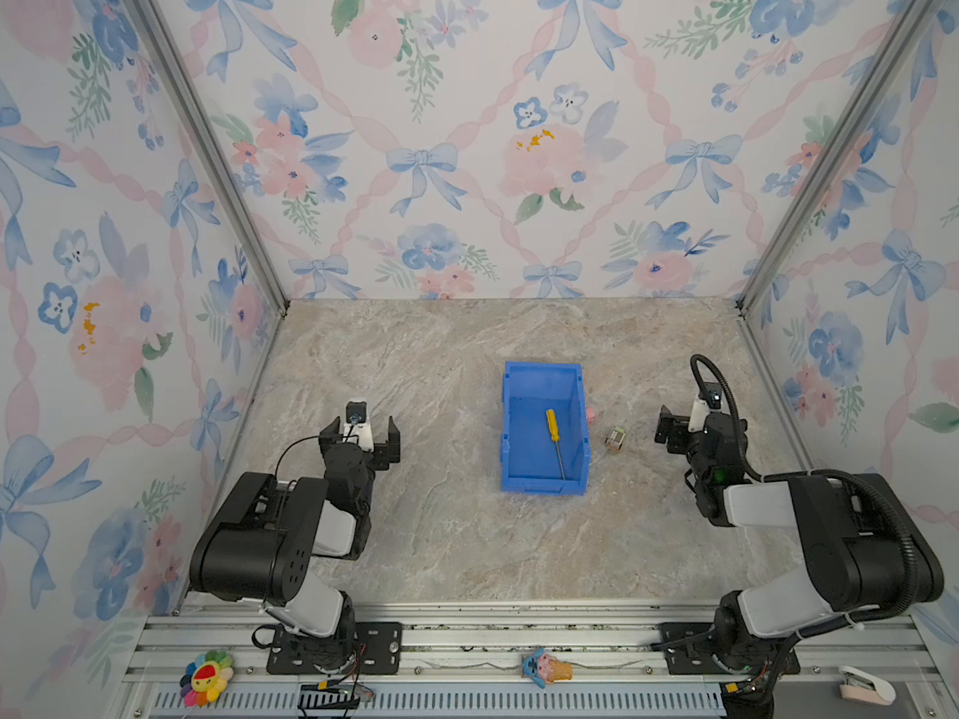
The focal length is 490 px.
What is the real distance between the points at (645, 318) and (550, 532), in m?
0.59
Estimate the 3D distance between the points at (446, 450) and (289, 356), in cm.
44.5
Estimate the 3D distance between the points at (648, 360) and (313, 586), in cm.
82.7
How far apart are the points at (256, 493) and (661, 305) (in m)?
1.02
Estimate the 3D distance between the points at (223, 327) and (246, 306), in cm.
11.6
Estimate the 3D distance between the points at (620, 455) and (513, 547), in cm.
28.1
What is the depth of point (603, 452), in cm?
97.2
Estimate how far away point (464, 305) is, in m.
1.22
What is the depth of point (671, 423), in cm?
86.9
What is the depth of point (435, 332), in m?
1.17
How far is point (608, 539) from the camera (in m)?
0.87
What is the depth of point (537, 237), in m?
1.12
